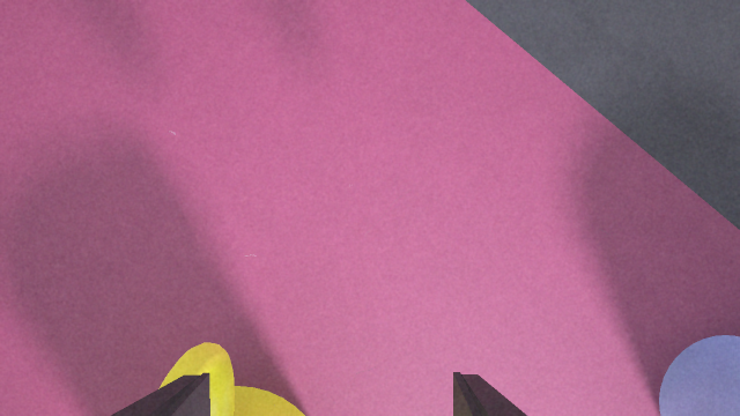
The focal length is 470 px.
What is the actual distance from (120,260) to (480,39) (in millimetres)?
185

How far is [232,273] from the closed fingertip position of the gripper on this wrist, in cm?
10.8

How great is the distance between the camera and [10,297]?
0.672ft

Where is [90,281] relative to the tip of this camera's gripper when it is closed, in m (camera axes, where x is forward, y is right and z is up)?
(0.092, -0.113, 0.013)

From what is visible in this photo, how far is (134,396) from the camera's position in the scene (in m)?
0.21

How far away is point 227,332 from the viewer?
0.686 ft

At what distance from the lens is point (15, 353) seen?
0.21 meters

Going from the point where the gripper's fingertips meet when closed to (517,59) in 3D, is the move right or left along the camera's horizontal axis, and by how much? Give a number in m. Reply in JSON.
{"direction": "right", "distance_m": 0.074}

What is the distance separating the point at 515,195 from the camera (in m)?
0.21

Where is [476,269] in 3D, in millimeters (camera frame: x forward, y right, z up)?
(212, 48, -28)

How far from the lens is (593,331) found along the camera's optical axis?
0.706ft

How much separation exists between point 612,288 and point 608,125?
74 millimetres

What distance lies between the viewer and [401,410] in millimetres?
214

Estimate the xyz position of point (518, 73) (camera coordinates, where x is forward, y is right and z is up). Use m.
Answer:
(0.207, 0.066, 0.059)

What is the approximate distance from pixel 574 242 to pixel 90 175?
0.21m

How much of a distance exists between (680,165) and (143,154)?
0.24m

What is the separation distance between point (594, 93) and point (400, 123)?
88mm

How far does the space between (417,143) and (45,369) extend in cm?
19.2

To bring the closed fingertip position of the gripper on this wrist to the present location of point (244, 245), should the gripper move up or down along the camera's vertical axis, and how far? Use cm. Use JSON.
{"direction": "up", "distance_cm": 2.9}

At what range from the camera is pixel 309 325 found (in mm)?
210

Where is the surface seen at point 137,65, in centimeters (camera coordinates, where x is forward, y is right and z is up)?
(20.1, -10.0, 6.1)

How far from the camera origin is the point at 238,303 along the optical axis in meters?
0.21
